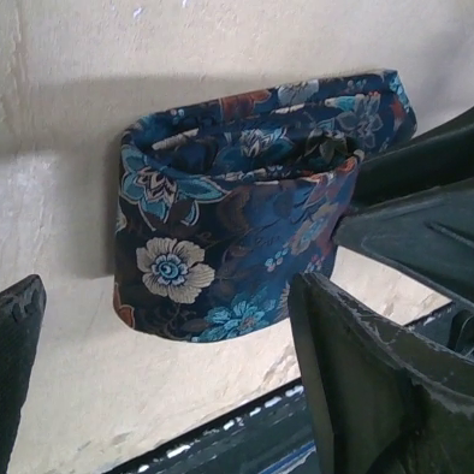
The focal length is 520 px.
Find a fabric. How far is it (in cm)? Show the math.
Position in the image: (240, 163)
Edges: (240, 95), (286, 317)
Size in the image = √((286 - 240)² + (317 - 95)²) = 227 px
Actual size ≈ 9.0 cm
Distance from the camera = focal length × actual size / size in the image = 520 × 9.0 / 227 = 20.6 cm
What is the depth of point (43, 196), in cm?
18.1
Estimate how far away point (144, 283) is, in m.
0.173
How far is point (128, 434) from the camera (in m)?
0.254
